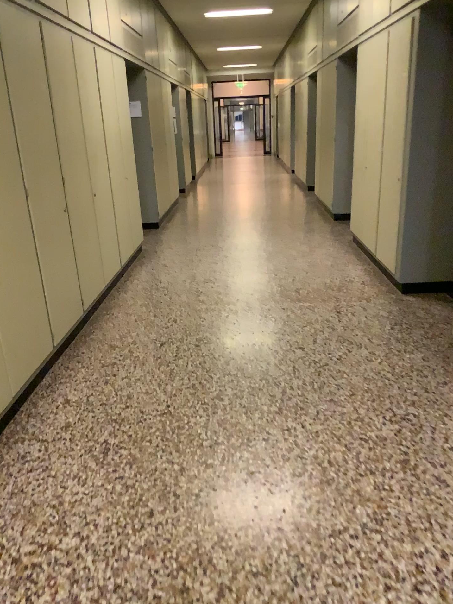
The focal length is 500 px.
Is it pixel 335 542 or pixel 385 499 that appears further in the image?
pixel 385 499

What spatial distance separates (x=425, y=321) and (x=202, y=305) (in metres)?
1.79

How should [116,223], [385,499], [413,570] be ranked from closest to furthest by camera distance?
[413,570] < [385,499] < [116,223]

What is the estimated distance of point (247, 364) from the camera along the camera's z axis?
3.27 m

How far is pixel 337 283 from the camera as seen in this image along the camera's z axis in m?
4.70

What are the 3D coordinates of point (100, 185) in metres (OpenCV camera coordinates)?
(-1.09, -1.00, 4.34)

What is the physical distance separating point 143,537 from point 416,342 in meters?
2.29

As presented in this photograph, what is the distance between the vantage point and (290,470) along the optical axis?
2.27 metres

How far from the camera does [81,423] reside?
2.70 meters

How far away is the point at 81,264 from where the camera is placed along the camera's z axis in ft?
12.5

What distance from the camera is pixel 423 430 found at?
249 centimetres

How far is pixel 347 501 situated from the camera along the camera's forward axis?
2074mm

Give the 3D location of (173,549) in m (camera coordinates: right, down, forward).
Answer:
(-0.20, 0.92, 1.89)

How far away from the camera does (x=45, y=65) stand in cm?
319

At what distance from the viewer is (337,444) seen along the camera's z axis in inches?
95.7

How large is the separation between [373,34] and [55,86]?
2.98 meters

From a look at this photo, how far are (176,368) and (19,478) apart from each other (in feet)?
3.90

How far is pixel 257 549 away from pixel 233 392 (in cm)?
114

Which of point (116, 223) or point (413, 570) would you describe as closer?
point (413, 570)

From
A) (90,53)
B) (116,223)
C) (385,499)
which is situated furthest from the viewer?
(116,223)

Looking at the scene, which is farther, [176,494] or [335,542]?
[176,494]

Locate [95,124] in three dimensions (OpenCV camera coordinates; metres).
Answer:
(-1.10, -1.50, 4.22)

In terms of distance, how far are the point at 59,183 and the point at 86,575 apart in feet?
8.09
